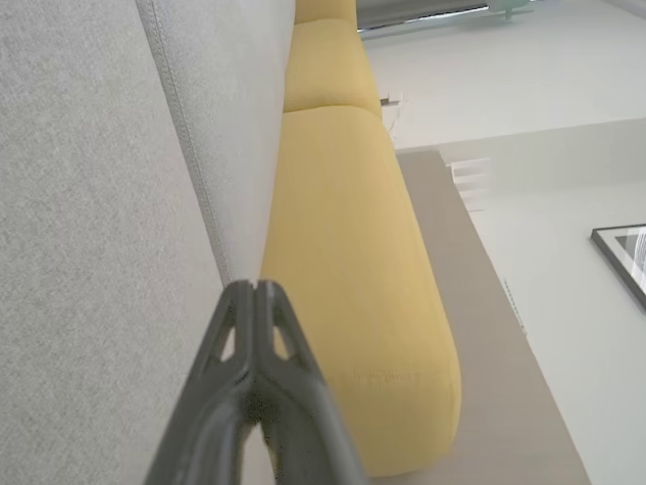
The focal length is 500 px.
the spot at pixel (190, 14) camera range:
57.5 cm
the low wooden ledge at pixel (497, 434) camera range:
102.1 cm
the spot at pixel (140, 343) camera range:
27.5 cm
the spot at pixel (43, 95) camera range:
20.7 cm
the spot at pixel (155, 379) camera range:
29.0 cm
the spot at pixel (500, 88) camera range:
242.9 cm
